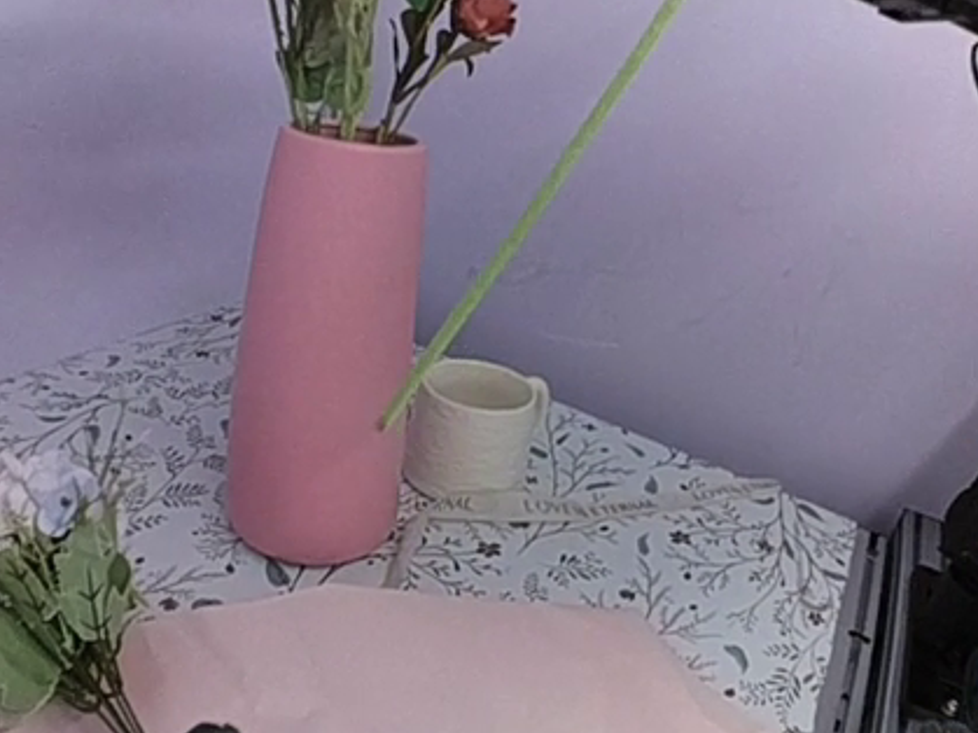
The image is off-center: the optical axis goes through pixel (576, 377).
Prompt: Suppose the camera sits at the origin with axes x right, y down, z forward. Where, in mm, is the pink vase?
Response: (-133, -46, 420)

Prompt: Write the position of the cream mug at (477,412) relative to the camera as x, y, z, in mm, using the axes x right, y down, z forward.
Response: (-71, 25, 568)

